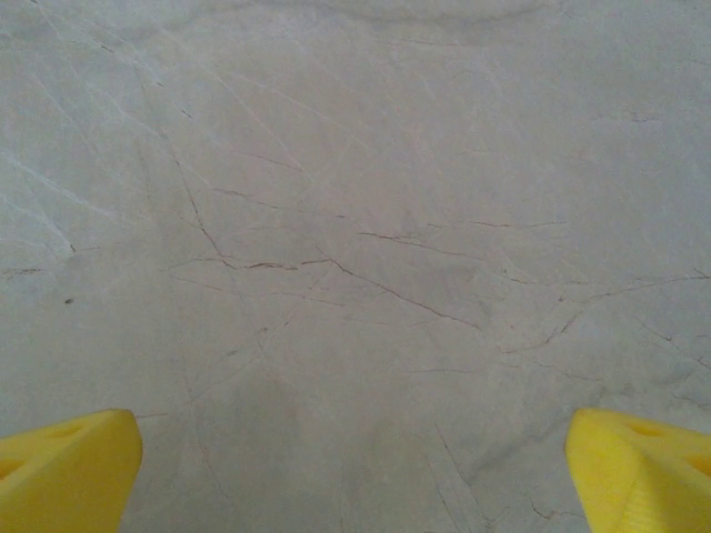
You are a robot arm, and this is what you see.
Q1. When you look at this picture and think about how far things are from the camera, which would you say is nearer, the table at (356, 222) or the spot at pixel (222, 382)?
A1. the spot at pixel (222, 382)

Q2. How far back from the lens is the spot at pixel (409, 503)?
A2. 13 cm

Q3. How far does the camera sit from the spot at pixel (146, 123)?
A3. 16 cm

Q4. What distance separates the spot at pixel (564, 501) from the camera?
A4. 15 cm

